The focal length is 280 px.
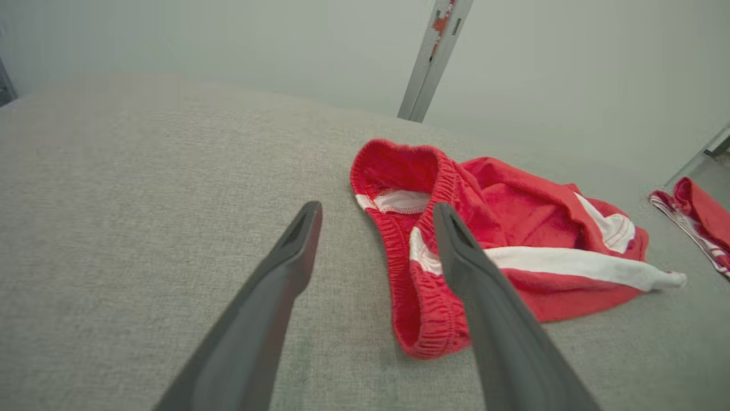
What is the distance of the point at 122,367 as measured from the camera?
5.12 inches

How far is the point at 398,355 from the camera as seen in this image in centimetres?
16.7

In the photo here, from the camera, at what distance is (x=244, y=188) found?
0.230 meters

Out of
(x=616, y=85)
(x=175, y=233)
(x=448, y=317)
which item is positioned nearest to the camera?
(x=448, y=317)

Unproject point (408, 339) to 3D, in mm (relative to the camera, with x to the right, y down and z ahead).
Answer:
(25, 82, 156)

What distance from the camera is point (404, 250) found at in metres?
0.198

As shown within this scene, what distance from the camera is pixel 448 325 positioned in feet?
0.450

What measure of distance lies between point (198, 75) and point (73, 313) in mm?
664

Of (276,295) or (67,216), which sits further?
(67,216)

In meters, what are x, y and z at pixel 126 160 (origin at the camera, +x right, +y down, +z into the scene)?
(-0.198, -0.029, 0.225)

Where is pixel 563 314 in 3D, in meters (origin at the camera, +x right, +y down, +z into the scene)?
(0.148, 0.089, 0.203)

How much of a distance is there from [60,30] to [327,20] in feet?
1.941

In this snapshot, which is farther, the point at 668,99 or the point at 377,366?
the point at 668,99

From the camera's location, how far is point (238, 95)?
364 millimetres

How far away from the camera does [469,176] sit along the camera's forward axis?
212mm

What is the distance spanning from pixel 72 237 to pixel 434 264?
0.736 ft

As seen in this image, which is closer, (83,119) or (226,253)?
(226,253)

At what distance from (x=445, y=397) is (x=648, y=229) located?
39.9 cm

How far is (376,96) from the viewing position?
70.9 cm

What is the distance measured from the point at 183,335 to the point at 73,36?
81.9 centimetres

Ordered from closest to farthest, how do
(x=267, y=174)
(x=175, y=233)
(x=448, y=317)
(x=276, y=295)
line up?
(x=276, y=295)
(x=448, y=317)
(x=175, y=233)
(x=267, y=174)

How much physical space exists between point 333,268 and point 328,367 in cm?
6.2

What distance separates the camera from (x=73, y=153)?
21.9 cm
